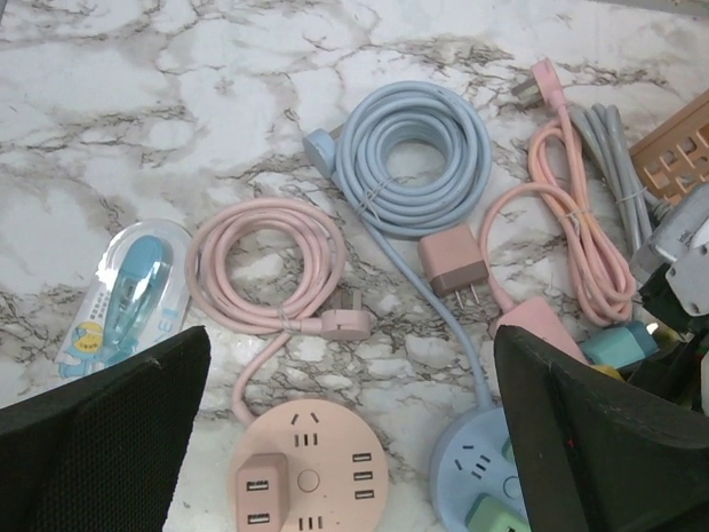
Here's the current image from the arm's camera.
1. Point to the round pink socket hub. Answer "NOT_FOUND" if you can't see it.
column 308, row 479
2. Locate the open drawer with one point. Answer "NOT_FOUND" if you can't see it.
NOT_FOUND
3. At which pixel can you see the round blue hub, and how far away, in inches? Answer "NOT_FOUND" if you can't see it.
column 476, row 475, 13.1 in
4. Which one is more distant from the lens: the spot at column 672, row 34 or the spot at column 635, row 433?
spot at column 672, row 34
